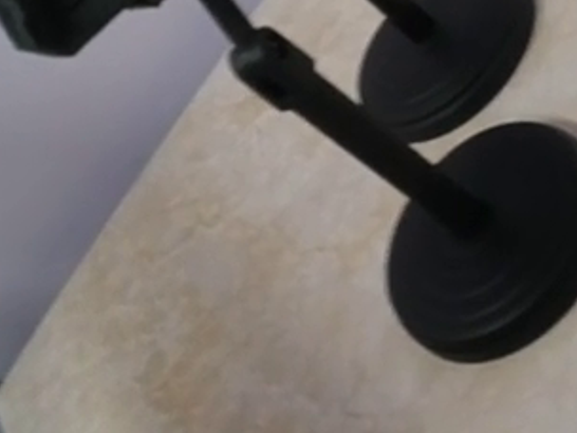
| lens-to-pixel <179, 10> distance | 0.76 meters |
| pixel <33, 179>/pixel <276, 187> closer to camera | pixel <276, 187> |
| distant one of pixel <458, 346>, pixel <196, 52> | pixel <196, 52> |
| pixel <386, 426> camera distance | 0.42 meters |
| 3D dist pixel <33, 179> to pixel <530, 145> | 0.46 meters |
